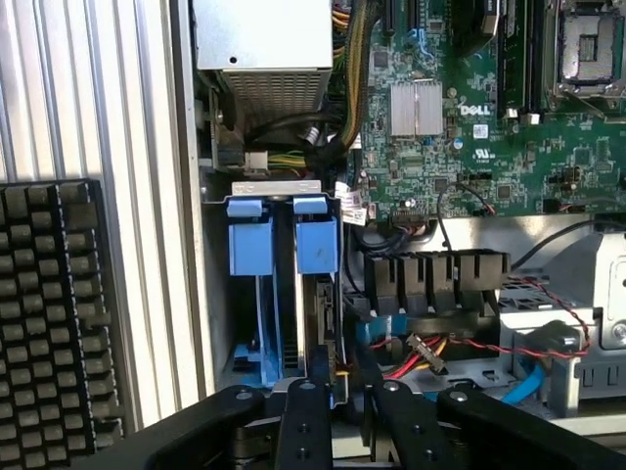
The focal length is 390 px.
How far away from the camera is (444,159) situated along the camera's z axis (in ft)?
1.101

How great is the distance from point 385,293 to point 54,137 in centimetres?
31.0

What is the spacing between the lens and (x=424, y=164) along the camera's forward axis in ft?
1.099

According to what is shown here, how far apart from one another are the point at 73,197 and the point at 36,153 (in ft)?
0.219

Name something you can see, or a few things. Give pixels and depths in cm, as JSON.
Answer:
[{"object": "disk", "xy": [315, 295], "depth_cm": 20.8}]

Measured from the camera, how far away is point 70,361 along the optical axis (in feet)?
1.041

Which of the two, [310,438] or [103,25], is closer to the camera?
[310,438]

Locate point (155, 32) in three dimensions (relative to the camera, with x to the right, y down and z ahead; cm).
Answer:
(-13.6, -17.8, 32.8)

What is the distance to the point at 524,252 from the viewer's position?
14.31 inches

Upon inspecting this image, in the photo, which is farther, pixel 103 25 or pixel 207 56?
pixel 103 25

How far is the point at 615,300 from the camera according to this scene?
27.4 centimetres

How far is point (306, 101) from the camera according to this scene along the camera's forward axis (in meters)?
0.237

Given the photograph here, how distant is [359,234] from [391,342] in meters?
0.109

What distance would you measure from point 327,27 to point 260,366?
7.18 inches

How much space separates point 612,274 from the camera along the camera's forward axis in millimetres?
271

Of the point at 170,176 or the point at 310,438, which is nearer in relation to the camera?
the point at 310,438

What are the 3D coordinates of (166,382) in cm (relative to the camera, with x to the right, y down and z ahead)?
(-14.0, 13.7, 36.7)

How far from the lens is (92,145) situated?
335 mm
